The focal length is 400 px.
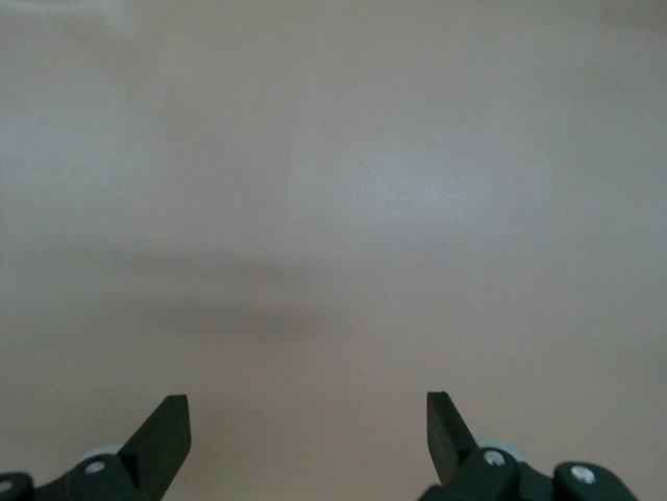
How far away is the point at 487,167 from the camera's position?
0.61 meters

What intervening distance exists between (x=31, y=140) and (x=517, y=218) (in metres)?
0.76

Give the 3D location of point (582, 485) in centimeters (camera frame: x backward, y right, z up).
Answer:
(-9.2, 5.7, -5.4)

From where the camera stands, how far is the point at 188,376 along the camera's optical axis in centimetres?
64.9

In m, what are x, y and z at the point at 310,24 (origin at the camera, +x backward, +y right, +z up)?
(-0.601, -0.039, 0.341)

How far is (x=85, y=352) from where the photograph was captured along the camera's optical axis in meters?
0.65

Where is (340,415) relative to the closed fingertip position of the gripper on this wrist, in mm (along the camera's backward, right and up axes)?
(-484, 17, -204)

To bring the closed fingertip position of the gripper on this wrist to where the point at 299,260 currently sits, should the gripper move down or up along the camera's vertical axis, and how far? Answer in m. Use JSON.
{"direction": "up", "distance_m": 0.047}

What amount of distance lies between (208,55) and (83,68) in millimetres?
195

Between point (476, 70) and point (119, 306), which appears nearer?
point (476, 70)

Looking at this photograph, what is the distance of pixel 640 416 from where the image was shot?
0.64 m

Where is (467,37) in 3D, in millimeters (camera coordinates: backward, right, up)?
(-598, 196, 321)

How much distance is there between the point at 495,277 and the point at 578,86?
12.26 inches

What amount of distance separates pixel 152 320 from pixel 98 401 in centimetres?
16.5

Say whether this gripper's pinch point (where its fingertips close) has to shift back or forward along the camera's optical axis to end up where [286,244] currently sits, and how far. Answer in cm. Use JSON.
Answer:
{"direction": "forward", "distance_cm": 46.4}

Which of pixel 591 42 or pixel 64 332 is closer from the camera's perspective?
pixel 591 42

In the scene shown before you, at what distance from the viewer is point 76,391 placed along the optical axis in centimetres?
65.4

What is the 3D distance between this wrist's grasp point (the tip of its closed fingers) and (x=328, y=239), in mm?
469

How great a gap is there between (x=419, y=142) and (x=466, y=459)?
0.56m

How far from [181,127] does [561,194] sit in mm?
590

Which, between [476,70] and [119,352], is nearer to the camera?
[476,70]

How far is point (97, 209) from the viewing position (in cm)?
63.1

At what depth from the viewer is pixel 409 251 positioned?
62.5cm

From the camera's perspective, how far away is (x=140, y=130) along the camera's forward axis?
620 mm

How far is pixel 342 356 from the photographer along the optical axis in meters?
0.64
